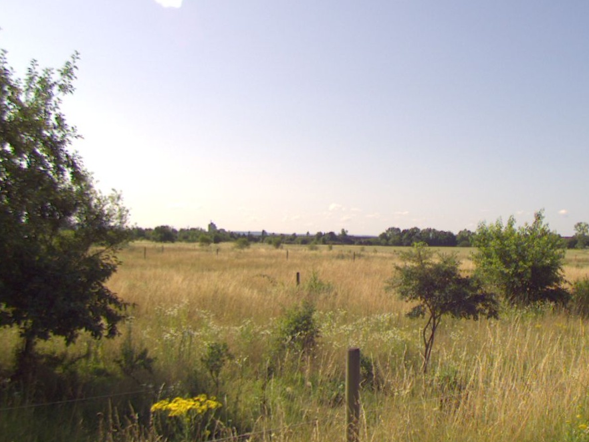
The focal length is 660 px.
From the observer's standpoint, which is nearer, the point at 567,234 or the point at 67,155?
the point at 67,155

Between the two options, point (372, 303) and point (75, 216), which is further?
point (372, 303)

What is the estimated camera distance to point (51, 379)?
35.9 feet

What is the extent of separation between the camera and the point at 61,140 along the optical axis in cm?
1137

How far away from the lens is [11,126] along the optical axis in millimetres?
11988

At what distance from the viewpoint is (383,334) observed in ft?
49.2

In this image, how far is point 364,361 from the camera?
11496mm

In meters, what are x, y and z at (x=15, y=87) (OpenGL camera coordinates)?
(-3.99, 1.83, -10.23)

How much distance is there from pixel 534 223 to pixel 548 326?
22.5 ft

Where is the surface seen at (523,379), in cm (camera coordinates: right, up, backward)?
(441, -293, -1221)

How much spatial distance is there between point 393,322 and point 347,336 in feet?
7.04

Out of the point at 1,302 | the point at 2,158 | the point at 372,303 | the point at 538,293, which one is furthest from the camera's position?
the point at 538,293

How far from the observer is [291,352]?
40.5 ft

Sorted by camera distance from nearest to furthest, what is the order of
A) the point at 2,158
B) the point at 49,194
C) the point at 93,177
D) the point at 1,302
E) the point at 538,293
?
the point at 1,302 → the point at 49,194 → the point at 2,158 → the point at 93,177 → the point at 538,293

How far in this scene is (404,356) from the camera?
13109 millimetres

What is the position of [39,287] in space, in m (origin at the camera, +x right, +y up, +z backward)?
(-3.51, -0.91, -9.62)

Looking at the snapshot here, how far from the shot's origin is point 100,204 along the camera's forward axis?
42.1 feet

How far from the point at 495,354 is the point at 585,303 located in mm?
11868

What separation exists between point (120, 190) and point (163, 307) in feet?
15.0

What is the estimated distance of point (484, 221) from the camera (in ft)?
80.2

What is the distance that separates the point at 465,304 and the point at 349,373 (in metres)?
2.38

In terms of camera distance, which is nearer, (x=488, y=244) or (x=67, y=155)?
(x=67, y=155)

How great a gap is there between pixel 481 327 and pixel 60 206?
10.4 metres
